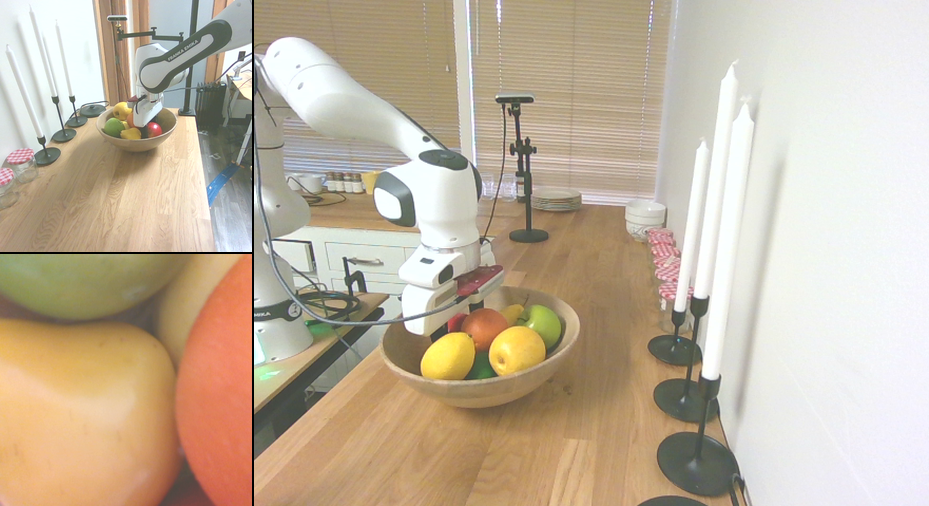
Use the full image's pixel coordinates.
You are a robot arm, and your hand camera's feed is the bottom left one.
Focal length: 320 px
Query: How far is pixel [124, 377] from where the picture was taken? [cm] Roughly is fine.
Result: 7 cm.
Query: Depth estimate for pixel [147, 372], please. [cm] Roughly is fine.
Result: 7 cm.
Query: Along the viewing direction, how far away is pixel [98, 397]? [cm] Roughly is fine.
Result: 7 cm.
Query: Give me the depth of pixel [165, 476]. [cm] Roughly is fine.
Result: 8 cm.
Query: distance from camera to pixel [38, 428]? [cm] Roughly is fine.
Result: 7 cm.
